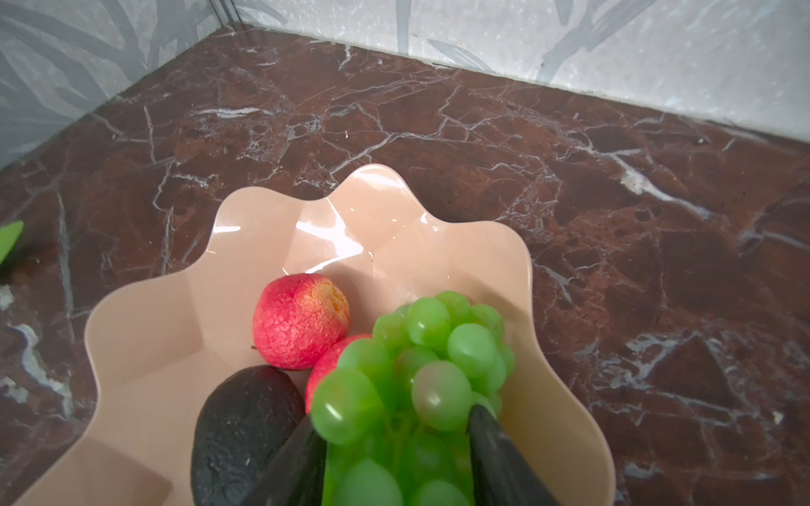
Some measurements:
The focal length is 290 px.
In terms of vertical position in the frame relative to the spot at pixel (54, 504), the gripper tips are further up.
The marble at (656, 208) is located 27 cm from the end effector's fingertips.
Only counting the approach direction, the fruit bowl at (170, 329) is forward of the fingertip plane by 8 cm.
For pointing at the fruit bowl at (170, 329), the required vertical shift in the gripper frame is down.
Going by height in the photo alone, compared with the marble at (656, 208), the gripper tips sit lower.
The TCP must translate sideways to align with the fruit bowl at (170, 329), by 14 cm left.
